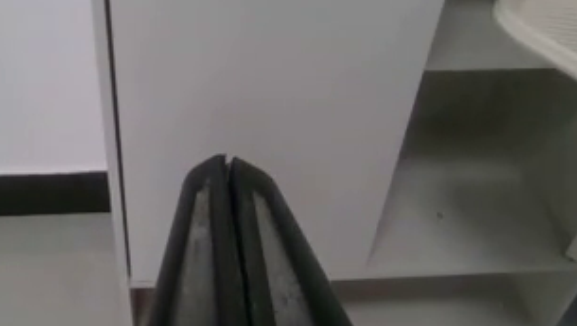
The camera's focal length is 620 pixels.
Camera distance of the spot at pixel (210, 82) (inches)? Its depth is about 21.5 inches.
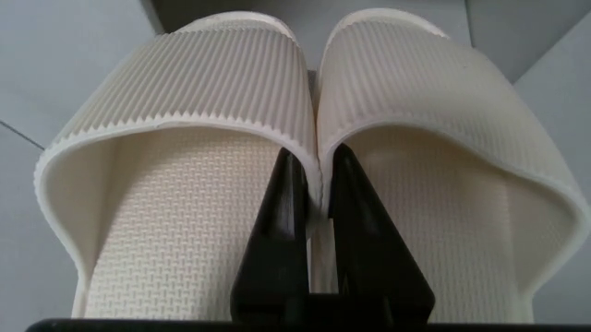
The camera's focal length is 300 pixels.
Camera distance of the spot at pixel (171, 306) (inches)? Its depth is about 4.5 inches.
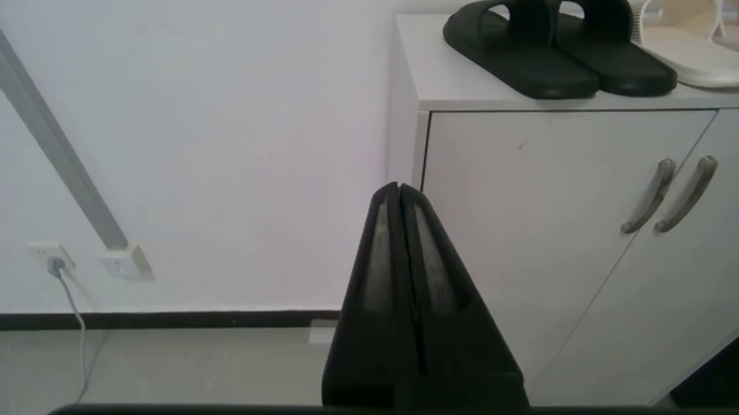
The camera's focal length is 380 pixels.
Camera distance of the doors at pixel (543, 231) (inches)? Its depth is about 17.8 inches.
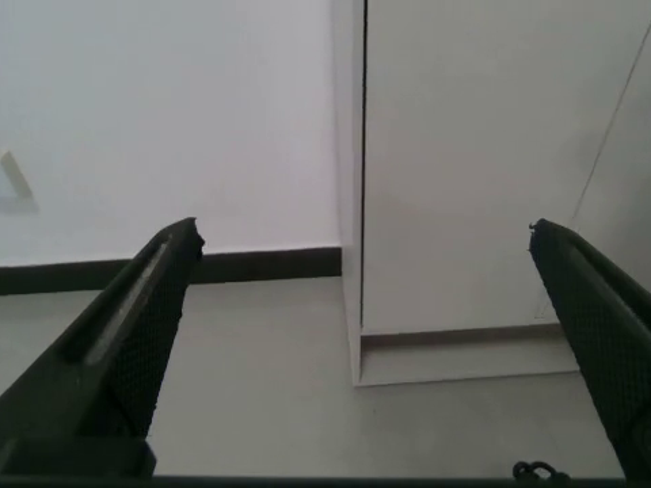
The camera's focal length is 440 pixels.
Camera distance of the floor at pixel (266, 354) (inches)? Its depth is about 33.2 inches.
